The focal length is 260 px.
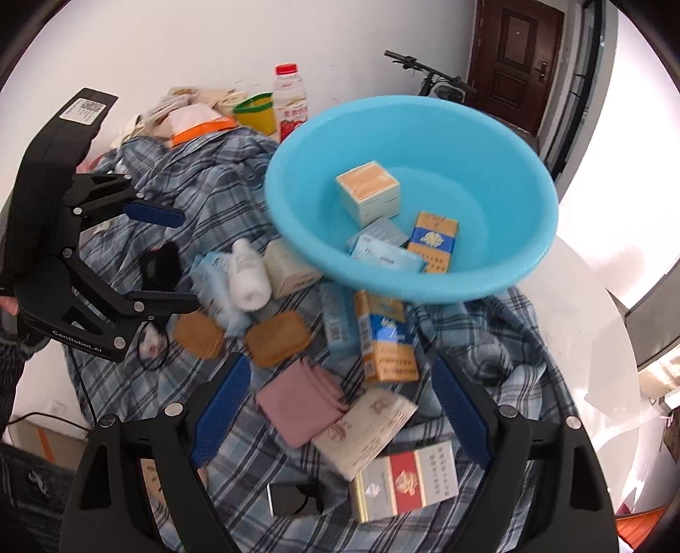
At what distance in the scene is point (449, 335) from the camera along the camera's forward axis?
23.0 centimetres

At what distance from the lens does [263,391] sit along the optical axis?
0.215 metres

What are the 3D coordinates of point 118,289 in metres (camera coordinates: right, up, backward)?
(-0.315, -0.005, -0.275)

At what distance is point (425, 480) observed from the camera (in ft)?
0.524

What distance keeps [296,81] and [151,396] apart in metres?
0.529

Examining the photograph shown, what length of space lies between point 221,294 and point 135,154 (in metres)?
0.459

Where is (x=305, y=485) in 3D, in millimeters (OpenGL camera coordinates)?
(-26, -157, -160)

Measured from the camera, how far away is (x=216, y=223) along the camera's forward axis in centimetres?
32.3

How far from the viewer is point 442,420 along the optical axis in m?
0.187

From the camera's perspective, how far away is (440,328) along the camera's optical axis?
24.4 cm

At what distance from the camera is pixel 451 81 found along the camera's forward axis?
0.909 m

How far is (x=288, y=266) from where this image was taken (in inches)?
9.48

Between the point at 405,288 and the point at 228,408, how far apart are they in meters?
0.127

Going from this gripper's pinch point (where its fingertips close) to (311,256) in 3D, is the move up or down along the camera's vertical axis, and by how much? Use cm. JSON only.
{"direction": "up", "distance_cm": 5.8}

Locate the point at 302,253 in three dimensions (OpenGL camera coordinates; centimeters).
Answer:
(-2.8, 2.4, -19.7)

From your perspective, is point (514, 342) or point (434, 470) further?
point (514, 342)

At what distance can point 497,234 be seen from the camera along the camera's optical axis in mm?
270

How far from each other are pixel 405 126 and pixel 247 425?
416 mm

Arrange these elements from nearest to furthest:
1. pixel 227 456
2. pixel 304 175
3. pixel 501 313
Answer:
pixel 227 456, pixel 501 313, pixel 304 175

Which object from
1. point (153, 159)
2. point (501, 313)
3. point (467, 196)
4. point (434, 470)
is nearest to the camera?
point (434, 470)

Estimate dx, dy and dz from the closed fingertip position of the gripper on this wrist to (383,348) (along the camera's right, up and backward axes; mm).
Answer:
(36, -16, -84)

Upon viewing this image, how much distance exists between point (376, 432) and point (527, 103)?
4271 mm

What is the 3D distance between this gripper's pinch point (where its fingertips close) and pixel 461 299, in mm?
95

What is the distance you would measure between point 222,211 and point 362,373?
0.278m

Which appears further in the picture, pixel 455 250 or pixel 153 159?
pixel 153 159

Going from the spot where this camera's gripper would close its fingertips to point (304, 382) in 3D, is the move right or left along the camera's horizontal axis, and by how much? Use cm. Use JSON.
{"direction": "left", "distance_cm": 2.9}

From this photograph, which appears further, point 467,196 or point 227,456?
point 467,196
